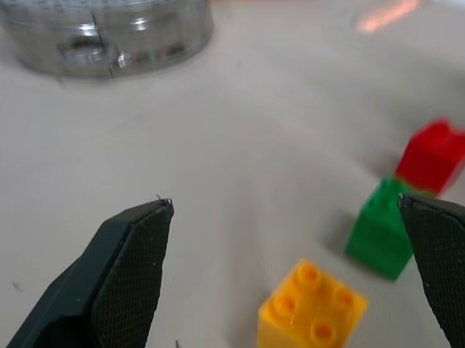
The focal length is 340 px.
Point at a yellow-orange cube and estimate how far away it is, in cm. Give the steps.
Pixel: (312, 322)
Edge pixels: (268, 299), (342, 347)
Span in the image = sqrt((342 - 268)^2 + (347 - 299)^2) = 88 px
True span ≈ 2.9 cm
Depth = focal length * true span / span in the image = 340 * 2.9 / 88 = 11.2 cm
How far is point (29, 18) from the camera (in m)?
0.26
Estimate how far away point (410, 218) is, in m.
0.10
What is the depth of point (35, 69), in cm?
29.3
